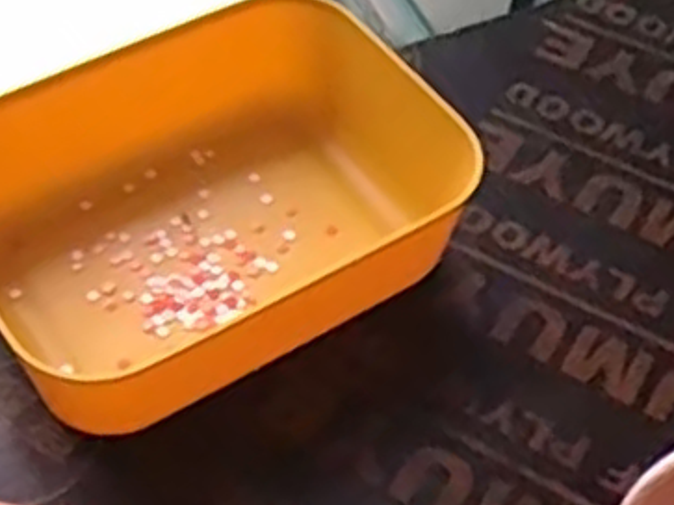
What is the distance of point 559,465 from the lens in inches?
16.12

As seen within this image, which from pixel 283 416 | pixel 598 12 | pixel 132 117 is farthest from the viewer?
pixel 598 12

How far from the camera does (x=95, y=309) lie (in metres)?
0.439

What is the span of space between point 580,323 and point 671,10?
0.707ft

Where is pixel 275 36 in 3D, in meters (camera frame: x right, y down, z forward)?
(-0.026, -0.090, 0.468)

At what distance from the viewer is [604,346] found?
44.5 centimetres

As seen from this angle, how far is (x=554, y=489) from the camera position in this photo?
0.403 metres

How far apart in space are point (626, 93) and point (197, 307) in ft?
0.782

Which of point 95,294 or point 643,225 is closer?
point 95,294

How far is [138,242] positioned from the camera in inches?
17.95

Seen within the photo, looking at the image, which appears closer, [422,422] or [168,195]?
[422,422]

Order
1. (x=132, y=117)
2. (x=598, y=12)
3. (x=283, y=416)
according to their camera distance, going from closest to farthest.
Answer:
(x=283, y=416) < (x=132, y=117) < (x=598, y=12)

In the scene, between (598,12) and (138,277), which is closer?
(138,277)

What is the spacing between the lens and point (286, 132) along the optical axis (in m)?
0.496

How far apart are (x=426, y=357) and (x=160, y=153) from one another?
146 mm

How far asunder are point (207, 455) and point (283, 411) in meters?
0.033

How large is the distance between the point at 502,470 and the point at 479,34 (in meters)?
0.247

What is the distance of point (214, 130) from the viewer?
0.485 m

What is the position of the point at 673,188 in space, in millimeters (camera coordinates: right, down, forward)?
(147, -28, 501)

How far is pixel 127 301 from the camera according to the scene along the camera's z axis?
442mm

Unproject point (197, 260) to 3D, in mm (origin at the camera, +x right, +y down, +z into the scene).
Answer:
(-58, 4, 455)

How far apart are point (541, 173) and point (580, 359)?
3.88 inches

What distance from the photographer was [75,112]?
1.450ft
